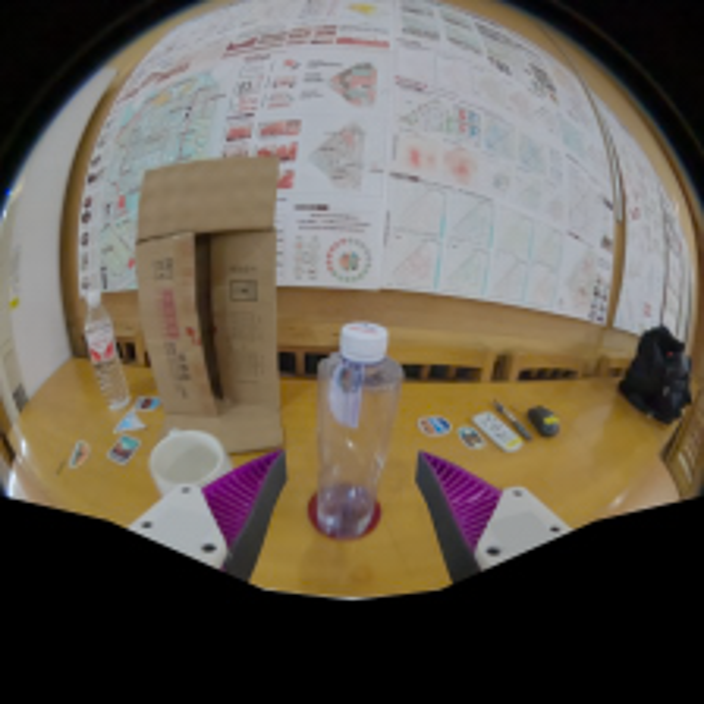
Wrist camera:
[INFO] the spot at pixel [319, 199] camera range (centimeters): 46.5
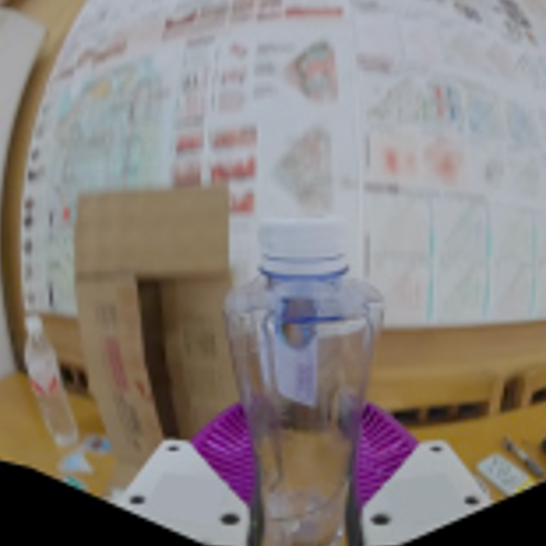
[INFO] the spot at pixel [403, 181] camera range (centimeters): 47.7
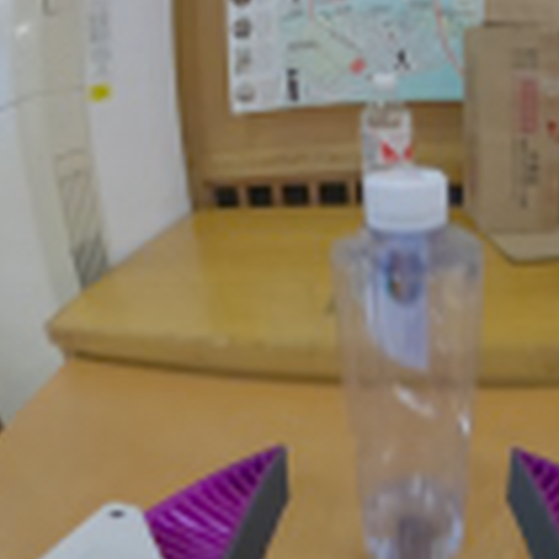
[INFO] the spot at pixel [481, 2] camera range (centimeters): 64.2
